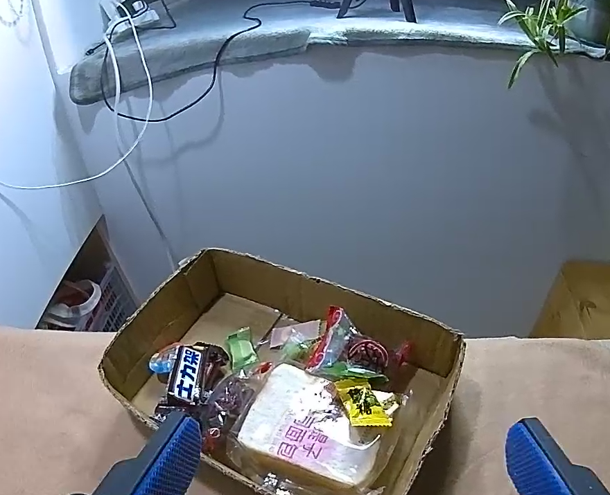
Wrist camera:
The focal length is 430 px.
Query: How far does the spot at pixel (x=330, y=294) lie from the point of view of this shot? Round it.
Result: Roughly 0.36 metres.
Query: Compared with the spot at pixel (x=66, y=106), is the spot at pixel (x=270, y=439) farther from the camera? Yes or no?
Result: No.
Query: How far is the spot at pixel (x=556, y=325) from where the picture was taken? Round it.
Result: Roughly 0.78 metres.
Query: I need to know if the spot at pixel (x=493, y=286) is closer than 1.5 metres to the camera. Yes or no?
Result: Yes.
